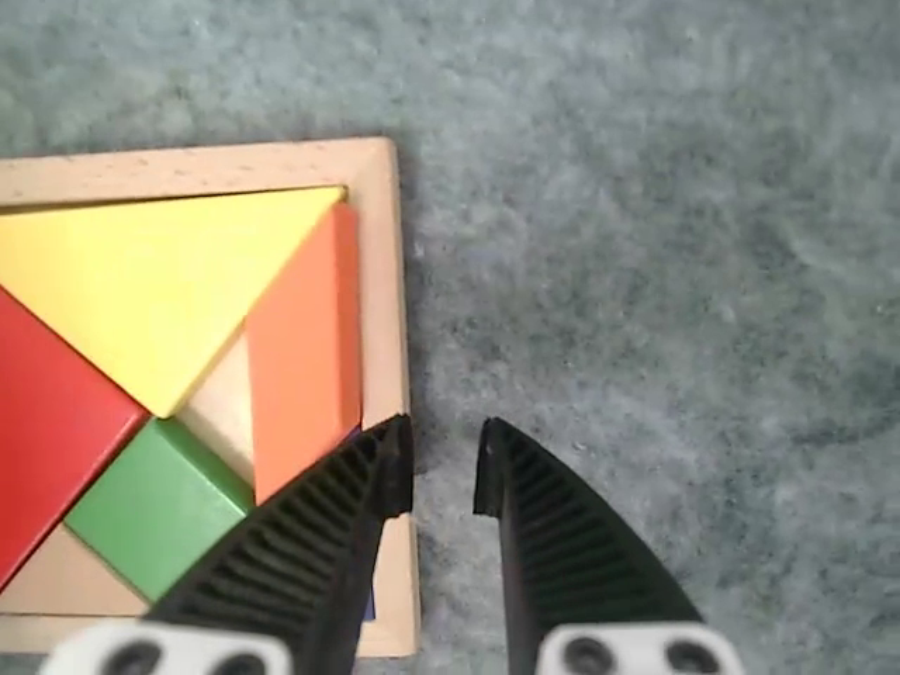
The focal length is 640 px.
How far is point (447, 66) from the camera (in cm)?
14.5
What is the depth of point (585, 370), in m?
0.15
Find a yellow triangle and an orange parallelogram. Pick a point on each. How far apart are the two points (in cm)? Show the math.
Yellow triangle: at (156, 274), depth ≈ 14.8 cm
Orange parallelogram: at (303, 353), depth ≈ 14.3 cm
Gap in the image plane ≈ 3.9 cm
Depth gap = 14.8 − 14.3 = 0.5 cm
Distance = √(gap in the image plane² + depth gap²) = √(3.9² + 0.5²) = 3.9 cm
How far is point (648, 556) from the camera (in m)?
0.09
